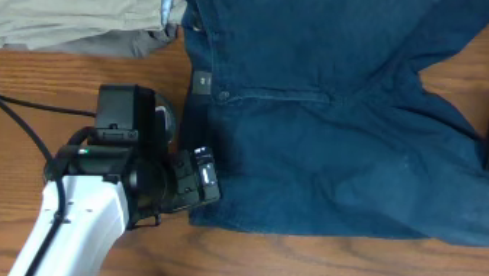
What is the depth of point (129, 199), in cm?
60.7
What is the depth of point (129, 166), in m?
0.606
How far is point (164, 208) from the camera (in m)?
0.770
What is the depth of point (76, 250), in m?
0.506
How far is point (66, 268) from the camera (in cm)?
48.9
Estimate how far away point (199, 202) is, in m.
0.767
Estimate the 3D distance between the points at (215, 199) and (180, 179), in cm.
4.7
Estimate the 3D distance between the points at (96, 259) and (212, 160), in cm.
27.1
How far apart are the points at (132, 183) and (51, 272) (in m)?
0.138
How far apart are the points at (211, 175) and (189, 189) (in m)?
0.033
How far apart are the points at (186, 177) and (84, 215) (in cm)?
23.8
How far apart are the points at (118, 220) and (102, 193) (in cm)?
3.3
